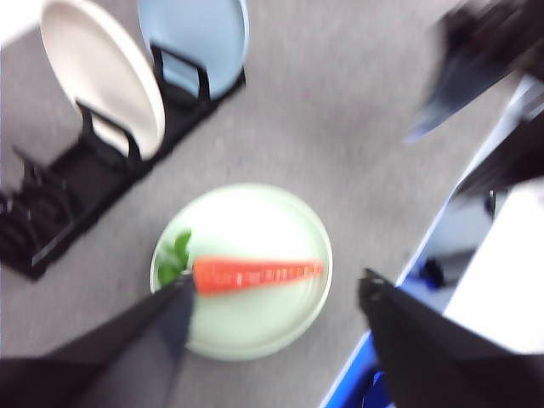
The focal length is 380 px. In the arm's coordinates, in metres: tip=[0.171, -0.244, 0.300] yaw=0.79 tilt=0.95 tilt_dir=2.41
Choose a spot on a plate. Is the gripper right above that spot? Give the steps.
Plate: at (247, 323)
Where the gripper would land: (300, 400)
Gap right in the picture ≈ -0.053 m
Gap up in the picture ≈ 0.072 m
Picture right, in the arm's axes = (cos(yaw), sin(yaw)) = (cos(0.79), sin(0.79)) = (0.704, 0.710)
Picture up, in the arm's axes = (-sin(yaw), cos(yaw)) = (-0.710, 0.704)
Move = gap right × picture right + gap up × picture up = -0.053 × (0.704, 0.710) + 0.072 × (-0.710, 0.704) = (-0.088, 0.013) m
Target = tip + move = (0.171, -0.244) + (-0.088, 0.013) = (0.083, -0.231) m
Distance to move = √((-0.088)² + 0.013²) = 0.089 m
Lined up (within 0.02 m)? 0.089 ≥ 0.02, so no
